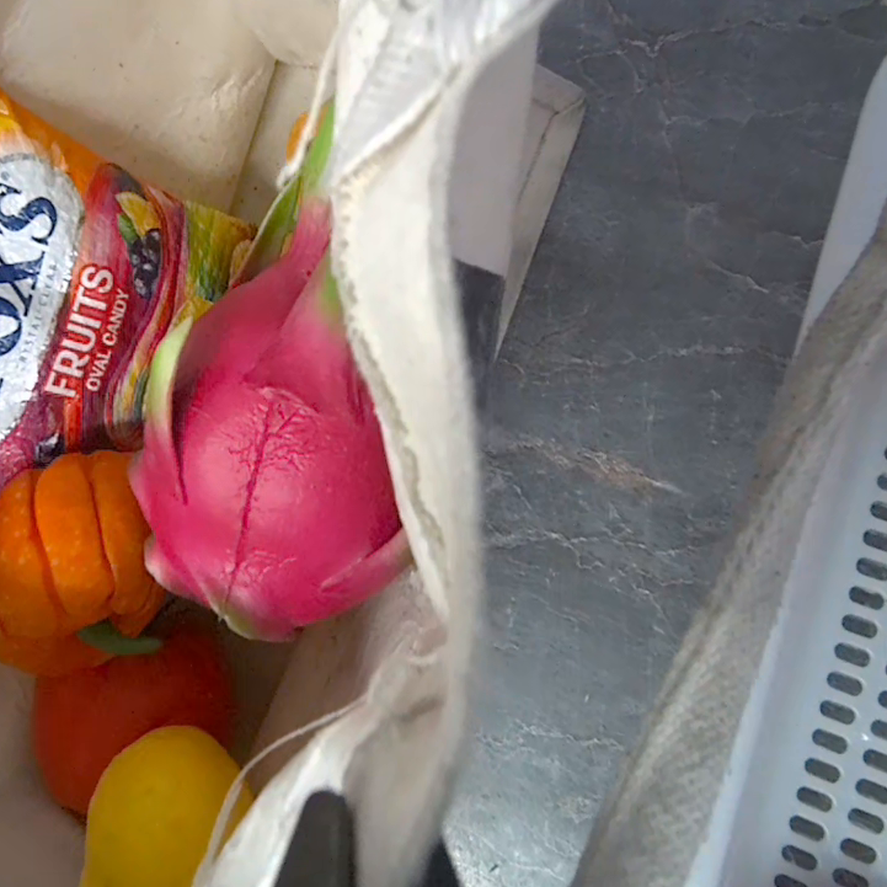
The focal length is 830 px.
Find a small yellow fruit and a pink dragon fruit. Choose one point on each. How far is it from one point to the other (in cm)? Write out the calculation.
Small yellow fruit: pixel (164, 784), depth: about 25.6 cm
Pink dragon fruit: pixel (262, 471), depth: about 21.9 cm
Gap in the image plane: about 10.1 cm
Depth gap = 25.6 - 21.9 = 3.7 cm
Total distance = sqrt(gap in the image plane^2 + depth gap^2) = sqrt(10.1^2 + 3.7^2) = 10.8 cm
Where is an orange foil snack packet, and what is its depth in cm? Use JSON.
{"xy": [41, 272], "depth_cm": 26.5}
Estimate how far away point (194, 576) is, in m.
0.235
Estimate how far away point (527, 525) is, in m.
0.330
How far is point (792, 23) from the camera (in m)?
0.327
